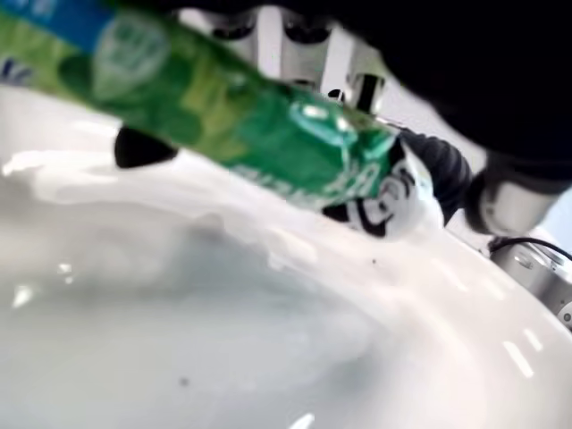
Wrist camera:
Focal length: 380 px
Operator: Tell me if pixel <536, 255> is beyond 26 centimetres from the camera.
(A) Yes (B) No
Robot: (B) No
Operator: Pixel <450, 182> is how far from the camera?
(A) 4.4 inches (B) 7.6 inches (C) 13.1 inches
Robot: (B) 7.6 inches
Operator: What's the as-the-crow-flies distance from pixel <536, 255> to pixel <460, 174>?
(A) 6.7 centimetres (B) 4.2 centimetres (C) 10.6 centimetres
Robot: (A) 6.7 centimetres
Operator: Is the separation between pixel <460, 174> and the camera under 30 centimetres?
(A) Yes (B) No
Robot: (A) Yes
